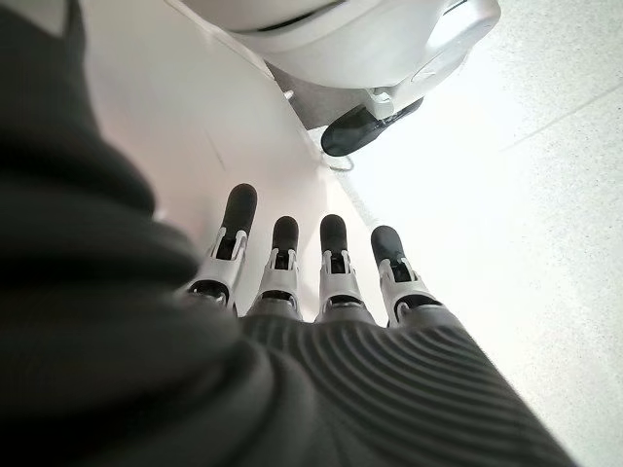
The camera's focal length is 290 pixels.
**Along the viewing direction, how far away is the surface at (515, 275)? No need to be exact.**
That's 19 inches.

**What's the as-the-crow-flies distance from the surface at (571, 327) to the surface at (377, 153)? No need to be exact.**
roughly 17 inches

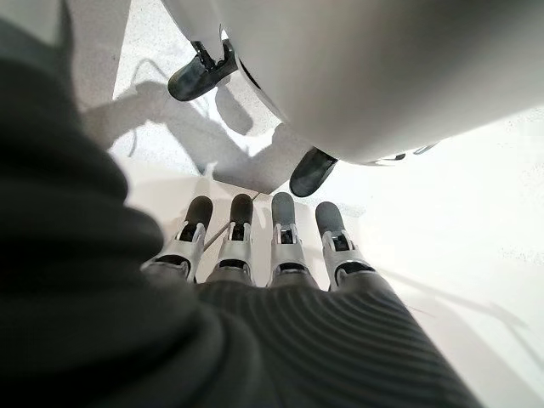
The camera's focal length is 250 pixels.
**Along the viewing direction, how far away is the surface at (456, 218)? No need to be exact.**
That's 20 inches.

**What's the as-the-crow-flies distance from the surface at (93, 102) to the surface at (456, 218)? No need to be exact.**
roughly 30 inches

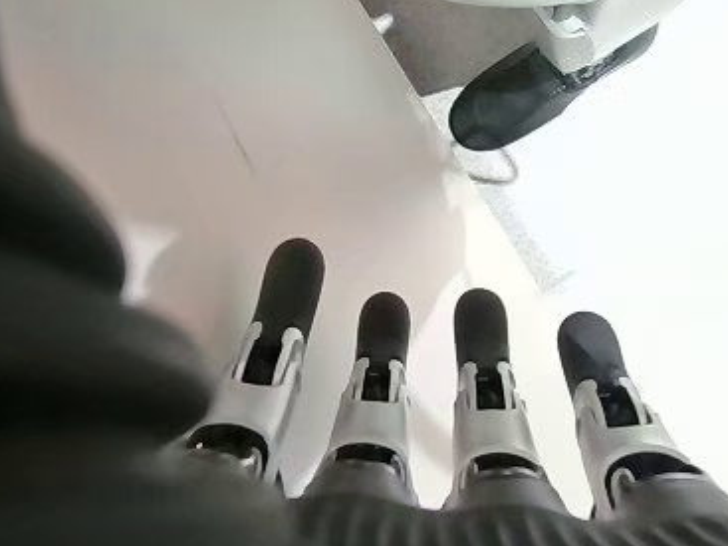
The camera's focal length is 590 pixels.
**Along the viewing direction, how far away is the surface at (629, 80)? No need to be exact.**
That's 19 inches.

**What's the as-the-crow-flies distance from the surface at (657, 122) to the surface at (675, 221)? No need to be exact.**
roughly 3 inches

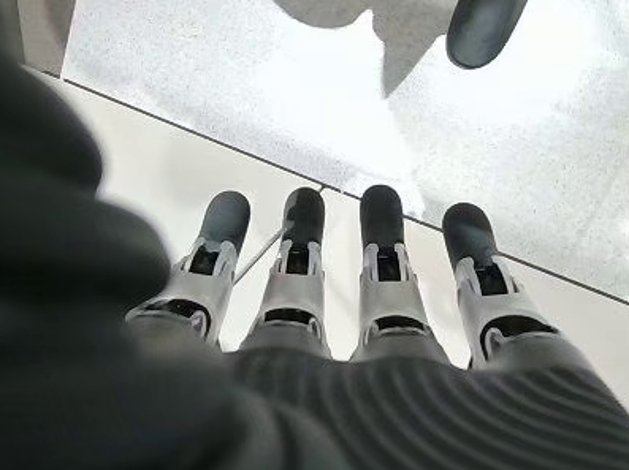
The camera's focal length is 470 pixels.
**Along the viewing direction, how far away is the surface at (496, 176)? No need to be exact.**
That's 21 inches.

**What's the as-the-crow-flies distance from the surface at (496, 176) to the surface at (354, 143)? No need to be exact.**
roughly 6 inches

